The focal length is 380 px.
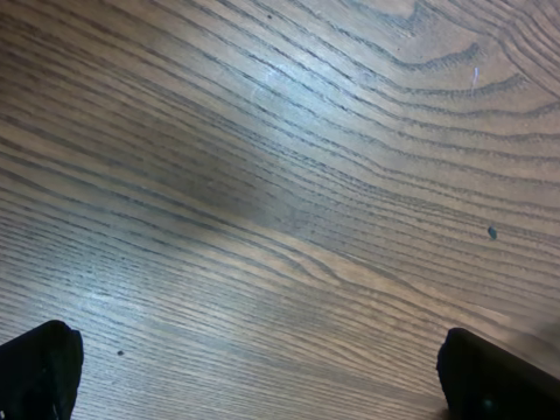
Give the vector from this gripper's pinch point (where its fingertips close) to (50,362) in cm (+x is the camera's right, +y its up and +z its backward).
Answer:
(-4.5, -0.1, 1.3)

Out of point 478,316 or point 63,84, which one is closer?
point 63,84

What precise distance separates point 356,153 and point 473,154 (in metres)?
0.07

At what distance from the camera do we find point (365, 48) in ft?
0.57

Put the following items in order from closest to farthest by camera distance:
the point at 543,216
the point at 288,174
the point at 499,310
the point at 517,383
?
the point at 517,383, the point at 288,174, the point at 543,216, the point at 499,310

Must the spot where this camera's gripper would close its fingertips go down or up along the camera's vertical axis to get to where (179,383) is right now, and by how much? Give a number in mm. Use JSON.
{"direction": "down", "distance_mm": 66}

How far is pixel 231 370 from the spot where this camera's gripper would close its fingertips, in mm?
141

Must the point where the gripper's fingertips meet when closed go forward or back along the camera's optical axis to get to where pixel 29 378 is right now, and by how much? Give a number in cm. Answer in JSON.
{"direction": "back", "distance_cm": 1.9}

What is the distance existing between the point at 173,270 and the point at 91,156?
0.07 meters

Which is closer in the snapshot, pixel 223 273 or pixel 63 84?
pixel 63 84

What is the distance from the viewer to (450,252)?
0.23 m

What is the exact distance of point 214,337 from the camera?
209 mm

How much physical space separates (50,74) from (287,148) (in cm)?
10.5

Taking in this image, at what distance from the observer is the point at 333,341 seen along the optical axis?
22.9 centimetres

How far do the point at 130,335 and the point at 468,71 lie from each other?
218 millimetres

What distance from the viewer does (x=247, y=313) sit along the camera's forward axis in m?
0.21

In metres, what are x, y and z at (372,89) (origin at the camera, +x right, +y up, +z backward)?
(0.043, 0.057, -0.180)

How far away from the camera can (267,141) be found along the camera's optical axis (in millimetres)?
177

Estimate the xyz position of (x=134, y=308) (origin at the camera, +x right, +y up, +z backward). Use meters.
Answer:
(-0.075, -0.051, -0.192)

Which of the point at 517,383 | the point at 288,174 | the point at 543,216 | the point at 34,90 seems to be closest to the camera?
the point at 517,383

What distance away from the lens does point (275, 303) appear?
21.0 cm

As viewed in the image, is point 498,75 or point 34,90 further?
point 498,75

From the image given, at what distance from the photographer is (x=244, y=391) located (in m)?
0.23

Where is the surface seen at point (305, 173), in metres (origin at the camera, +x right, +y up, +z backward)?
(0.012, 0.018, -0.187)

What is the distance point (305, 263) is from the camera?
0.20m

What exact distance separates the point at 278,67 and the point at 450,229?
133 mm

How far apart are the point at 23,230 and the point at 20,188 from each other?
2.0 cm
